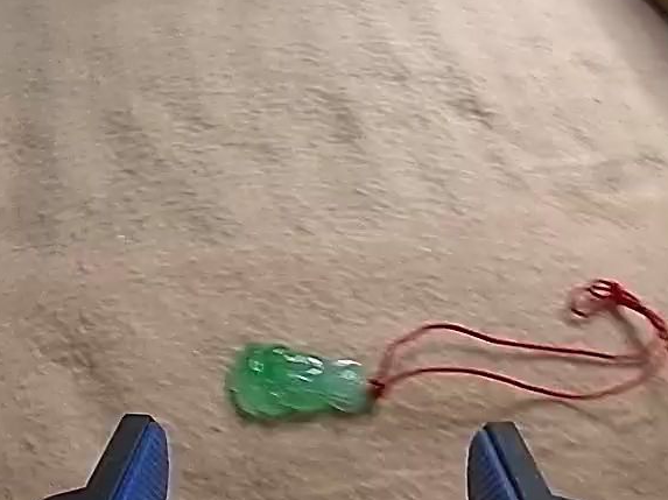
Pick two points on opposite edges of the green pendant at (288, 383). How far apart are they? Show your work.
Actual size ≈ 3.2 cm
Edge pixels: (225, 383), (366, 383)
Size in pixels = 366 - 225 = 141 px
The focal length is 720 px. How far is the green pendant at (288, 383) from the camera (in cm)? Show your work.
Distance from the camera = focal length * actual size / size in pixels = 720 * 3.2 / 141 = 16.3 cm
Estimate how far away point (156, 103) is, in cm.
19.1
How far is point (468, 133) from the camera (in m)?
0.21
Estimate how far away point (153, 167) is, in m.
0.18
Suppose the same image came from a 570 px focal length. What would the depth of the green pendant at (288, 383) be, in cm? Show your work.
Distance from the camera = focal length * actual size / size in pixels = 570 * 3.2 / 141 = 12.9 cm
